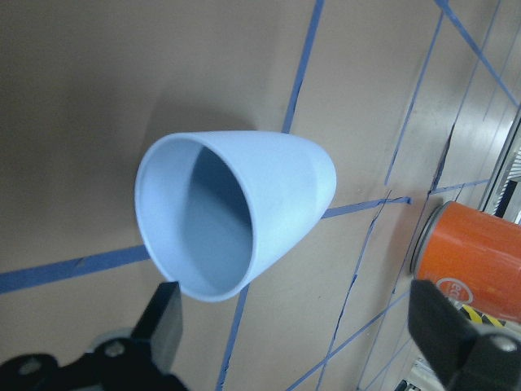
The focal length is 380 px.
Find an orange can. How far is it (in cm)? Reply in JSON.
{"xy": [467, 252], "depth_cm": 67.6}
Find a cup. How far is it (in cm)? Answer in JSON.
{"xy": [264, 186], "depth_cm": 15.8}
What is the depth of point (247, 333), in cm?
33.6
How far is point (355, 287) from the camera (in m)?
0.532
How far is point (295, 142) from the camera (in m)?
0.206
